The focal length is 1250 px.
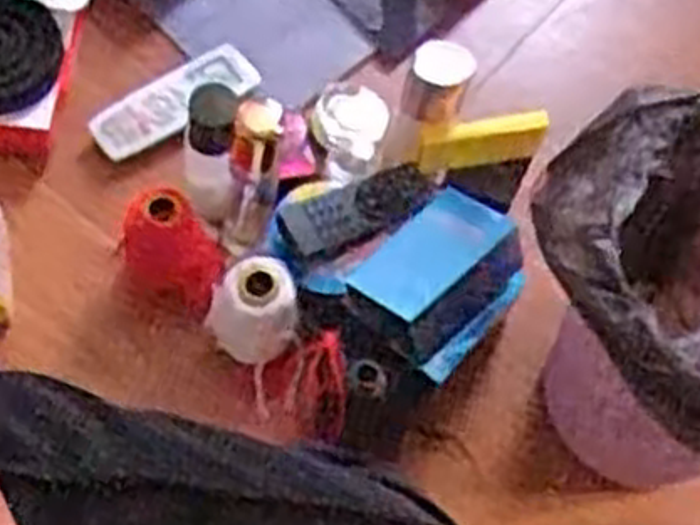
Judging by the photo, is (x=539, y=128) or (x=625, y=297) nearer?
(x=625, y=297)

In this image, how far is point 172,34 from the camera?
1238 mm

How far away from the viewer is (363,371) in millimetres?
1002

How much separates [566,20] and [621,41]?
58 millimetres

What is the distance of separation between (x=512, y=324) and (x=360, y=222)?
160 millimetres

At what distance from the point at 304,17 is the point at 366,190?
0.275 meters

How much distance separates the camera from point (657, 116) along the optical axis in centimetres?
89.8

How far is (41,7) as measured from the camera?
113.4 cm

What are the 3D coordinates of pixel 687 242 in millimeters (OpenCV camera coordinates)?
(261, -15, 997)

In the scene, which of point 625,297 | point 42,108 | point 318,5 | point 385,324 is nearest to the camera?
point 625,297

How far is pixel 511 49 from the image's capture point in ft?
4.112

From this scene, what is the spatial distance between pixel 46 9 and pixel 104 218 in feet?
0.671

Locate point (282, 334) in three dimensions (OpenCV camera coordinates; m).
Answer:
(-0.056, 0.060, 1.028)

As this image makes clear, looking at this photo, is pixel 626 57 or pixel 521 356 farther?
pixel 626 57

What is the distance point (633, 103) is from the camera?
0.903 meters

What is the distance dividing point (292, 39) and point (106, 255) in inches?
12.08

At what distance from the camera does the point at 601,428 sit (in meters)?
1.064

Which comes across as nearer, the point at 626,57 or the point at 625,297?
the point at 625,297

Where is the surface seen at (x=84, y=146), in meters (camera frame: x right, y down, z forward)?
(-0.241, -0.105, 1.122)

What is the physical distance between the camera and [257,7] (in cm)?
125.4

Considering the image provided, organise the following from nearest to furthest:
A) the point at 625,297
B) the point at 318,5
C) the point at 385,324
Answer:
the point at 625,297, the point at 385,324, the point at 318,5

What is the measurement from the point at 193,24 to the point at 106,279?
0.965 ft

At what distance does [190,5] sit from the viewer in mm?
1241
